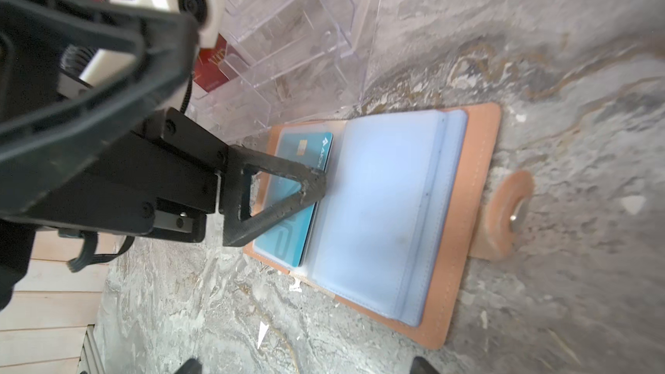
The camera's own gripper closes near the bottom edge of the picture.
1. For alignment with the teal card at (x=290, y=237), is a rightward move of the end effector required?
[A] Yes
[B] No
B
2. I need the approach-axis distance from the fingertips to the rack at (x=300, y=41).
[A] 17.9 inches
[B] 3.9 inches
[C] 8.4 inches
C
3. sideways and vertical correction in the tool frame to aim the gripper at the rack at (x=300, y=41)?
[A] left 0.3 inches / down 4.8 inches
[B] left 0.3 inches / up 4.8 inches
B
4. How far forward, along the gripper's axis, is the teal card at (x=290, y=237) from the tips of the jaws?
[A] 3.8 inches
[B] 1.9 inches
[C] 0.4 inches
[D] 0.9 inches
A
